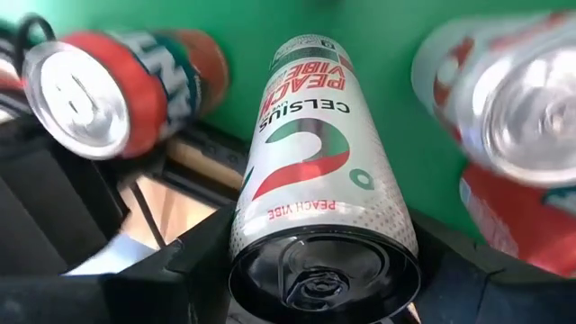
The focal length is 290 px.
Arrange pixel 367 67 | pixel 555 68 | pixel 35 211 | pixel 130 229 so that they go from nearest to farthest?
pixel 555 68 → pixel 35 211 → pixel 367 67 → pixel 130 229

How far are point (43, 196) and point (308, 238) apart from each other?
0.147 meters

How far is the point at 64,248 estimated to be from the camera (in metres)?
0.149

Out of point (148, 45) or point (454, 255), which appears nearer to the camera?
point (454, 255)

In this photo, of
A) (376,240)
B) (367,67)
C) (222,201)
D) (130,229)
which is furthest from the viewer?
(130,229)

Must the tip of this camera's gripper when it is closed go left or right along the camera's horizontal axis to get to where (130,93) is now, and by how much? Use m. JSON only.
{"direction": "left", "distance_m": 0.088}

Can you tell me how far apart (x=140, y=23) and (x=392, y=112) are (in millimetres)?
217

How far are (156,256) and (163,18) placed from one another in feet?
0.741

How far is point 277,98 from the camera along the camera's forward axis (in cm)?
11.8

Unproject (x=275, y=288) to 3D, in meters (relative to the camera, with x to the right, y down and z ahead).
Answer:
(-0.004, 0.034, 0.080)

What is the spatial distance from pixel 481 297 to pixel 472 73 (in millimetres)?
90

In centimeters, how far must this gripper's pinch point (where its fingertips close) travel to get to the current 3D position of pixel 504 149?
7.9

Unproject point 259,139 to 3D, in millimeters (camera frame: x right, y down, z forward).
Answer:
(-11, -9, 105)

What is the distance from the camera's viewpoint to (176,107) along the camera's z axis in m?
0.171

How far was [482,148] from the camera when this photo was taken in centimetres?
11.7

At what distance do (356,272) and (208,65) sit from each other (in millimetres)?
176

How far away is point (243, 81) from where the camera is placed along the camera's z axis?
244mm

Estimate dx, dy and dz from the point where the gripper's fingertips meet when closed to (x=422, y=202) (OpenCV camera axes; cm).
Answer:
(11.3, 1.6, 16.1)

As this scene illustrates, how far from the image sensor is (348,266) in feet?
0.245

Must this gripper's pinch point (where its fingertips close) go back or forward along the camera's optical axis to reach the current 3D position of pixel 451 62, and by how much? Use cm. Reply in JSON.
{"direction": "forward", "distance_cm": 3.1}

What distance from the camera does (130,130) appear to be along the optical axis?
14.7cm

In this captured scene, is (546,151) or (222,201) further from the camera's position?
(222,201)

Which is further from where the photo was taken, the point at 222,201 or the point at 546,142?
the point at 222,201

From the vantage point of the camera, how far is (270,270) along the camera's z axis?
75mm

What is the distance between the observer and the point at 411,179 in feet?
0.858

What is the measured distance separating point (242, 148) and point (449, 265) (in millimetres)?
206

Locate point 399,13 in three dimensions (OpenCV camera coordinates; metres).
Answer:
(0.077, -0.108, 0.206)
